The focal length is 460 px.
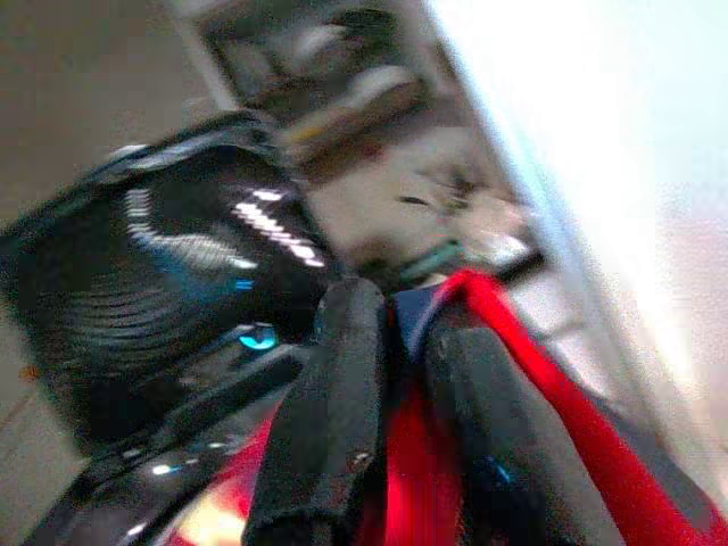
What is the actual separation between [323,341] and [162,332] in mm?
670

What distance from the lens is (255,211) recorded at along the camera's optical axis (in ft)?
2.278

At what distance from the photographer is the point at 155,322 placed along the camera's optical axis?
26.49 inches

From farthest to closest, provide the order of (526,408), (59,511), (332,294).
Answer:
(59,511), (332,294), (526,408)

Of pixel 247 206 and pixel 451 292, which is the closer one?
pixel 451 292

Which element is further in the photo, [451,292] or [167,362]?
[167,362]

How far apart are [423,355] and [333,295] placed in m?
0.021

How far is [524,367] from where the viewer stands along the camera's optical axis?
7.8cm

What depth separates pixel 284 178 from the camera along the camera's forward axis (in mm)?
707

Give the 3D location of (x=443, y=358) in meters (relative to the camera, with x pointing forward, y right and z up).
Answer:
(0.071, 0.012, -0.014)

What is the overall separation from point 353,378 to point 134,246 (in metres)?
0.688

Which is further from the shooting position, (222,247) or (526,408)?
(222,247)

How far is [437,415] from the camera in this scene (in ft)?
0.232

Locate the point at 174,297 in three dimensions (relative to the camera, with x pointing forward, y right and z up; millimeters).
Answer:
(674, -278, -43)

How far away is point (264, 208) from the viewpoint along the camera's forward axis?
697 mm

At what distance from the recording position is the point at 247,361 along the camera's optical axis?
68.4cm

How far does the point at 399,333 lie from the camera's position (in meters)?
0.085

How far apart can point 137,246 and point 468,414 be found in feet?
2.291

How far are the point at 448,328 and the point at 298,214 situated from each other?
2.133ft

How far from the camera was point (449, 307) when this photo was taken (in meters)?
0.089

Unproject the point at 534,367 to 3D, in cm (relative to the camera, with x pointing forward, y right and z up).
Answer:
(7.8, 2.9, -1.7)

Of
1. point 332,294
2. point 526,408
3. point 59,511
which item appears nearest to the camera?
point 526,408

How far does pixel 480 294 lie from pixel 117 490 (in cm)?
72.7
